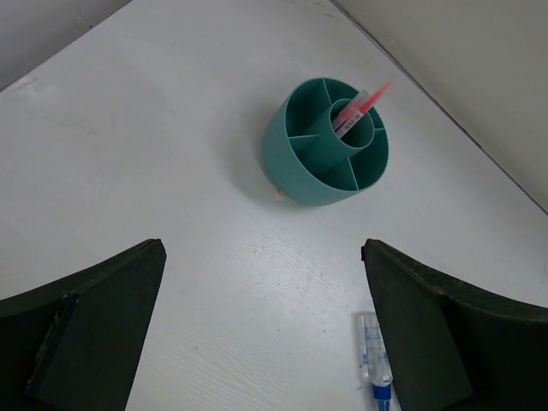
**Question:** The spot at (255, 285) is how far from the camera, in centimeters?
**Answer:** ~40.9 cm

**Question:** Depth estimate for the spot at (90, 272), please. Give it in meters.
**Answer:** ~0.103 m

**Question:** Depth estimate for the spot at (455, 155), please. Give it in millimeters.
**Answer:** ~625 mm

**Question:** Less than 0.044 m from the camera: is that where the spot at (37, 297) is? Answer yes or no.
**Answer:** no

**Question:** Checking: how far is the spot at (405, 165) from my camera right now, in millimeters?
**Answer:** ~563 mm

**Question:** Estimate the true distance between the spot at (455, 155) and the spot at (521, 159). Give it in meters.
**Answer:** ~0.164 m

